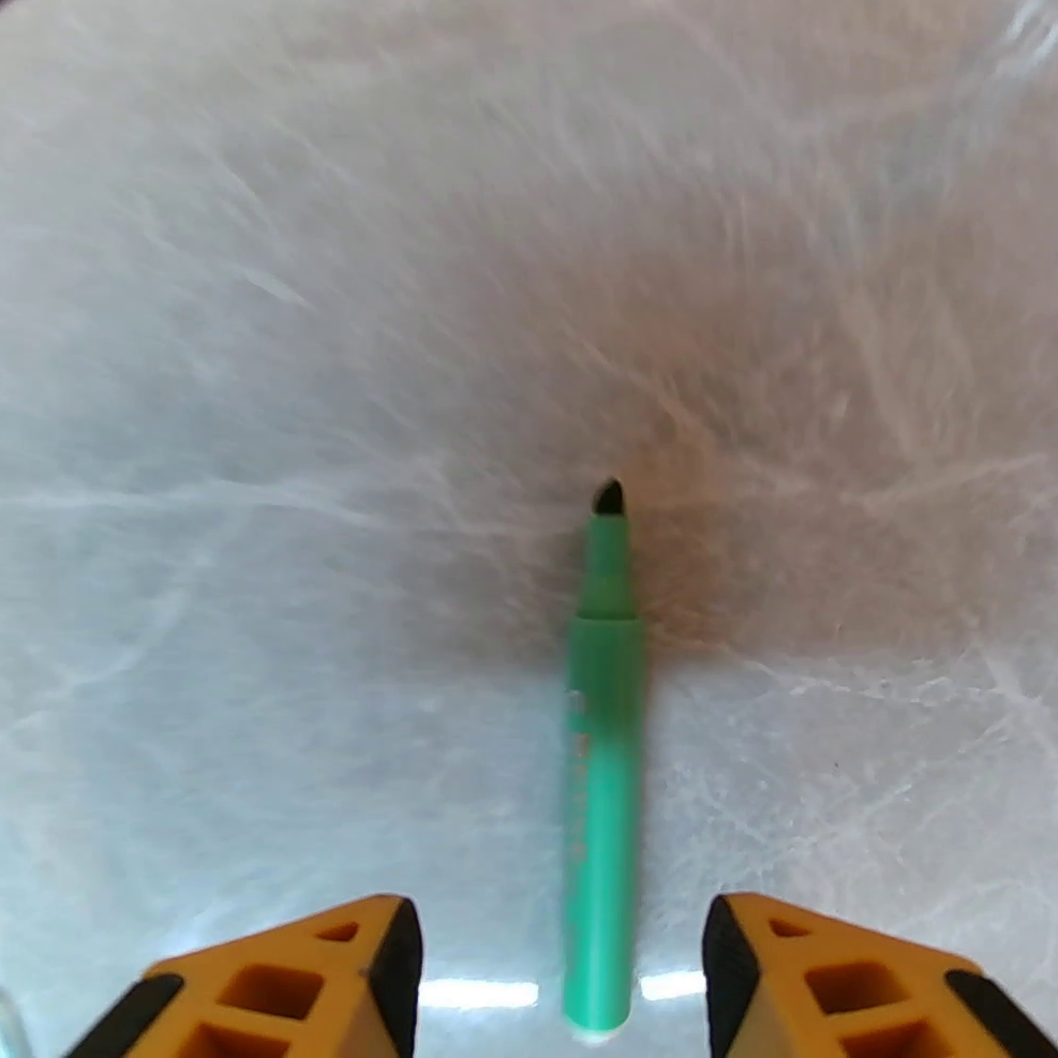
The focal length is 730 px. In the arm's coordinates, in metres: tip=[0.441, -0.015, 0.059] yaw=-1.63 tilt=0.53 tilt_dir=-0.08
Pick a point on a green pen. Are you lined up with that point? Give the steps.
Green pen: at (602, 733)
Going straight down, the gripper lands at: (551, 800)
Gap right in the picture ≈ 0.009 m
Gap up in the picture ≈ 0.018 m
Picture right, in the arm's axes = (cos(yaw), sin(yaw)) = (cos(-1.63), sin(-1.63)) = (-0.059, -0.998)
Picture up, in the arm's axes = (-sin(yaw), cos(yaw)) = (0.998, -0.059)
Move = gap right * picture right + gap up * picture up = 0.009 * (-0.059, -0.998) + 0.018 * (0.998, -0.059) = (0.017, -0.010) m
Goal = tip + move = (0.441, -0.015) + (0.017, -0.010) = (0.458, -0.025) m
Distance to move = sqrt(0.017^2 + (-0.010)^2) = 0.01972 m
Lined up (within 0.02 m)? 0.01972 < 0.02, so yes
